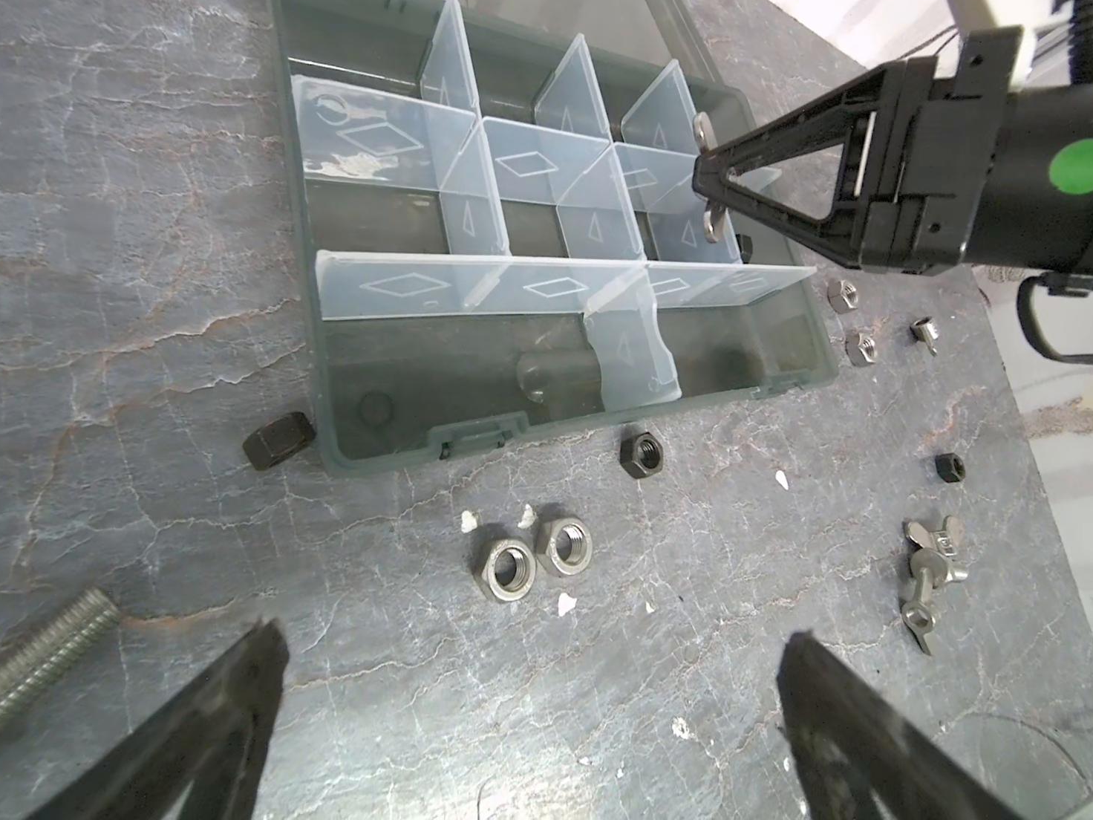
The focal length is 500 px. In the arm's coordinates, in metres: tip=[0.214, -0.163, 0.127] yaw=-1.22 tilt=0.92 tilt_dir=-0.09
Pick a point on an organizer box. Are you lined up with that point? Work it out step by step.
Organizer box: pixel (416, 406)
Going straight down, the gripper lands at: (373, 606)
Gap right in the image: about 0.012 m
Gap up in the image: about 0.076 m
Image right, in the arm's axes = (cos(yaw), sin(yaw)) = (cos(-1.22), sin(-1.22)) = (0.344, -0.939)
Image up, in the arm's axes = (-sin(yaw), cos(yaw)) = (0.939, 0.344)
Move = gap right * image right + gap up * image up = 0.012 * (0.344, -0.939) + 0.076 * (0.939, 0.344) = (0.075, 0.015) m
Target = tip + move = (0.214, -0.163) + (0.075, 0.015) = (0.289, -0.148) m
Distance to move = sqrt(0.075^2 + 0.015^2) = 0.076 m
Lined up (within 0.02 m)? 0.076 >= 0.02, so no
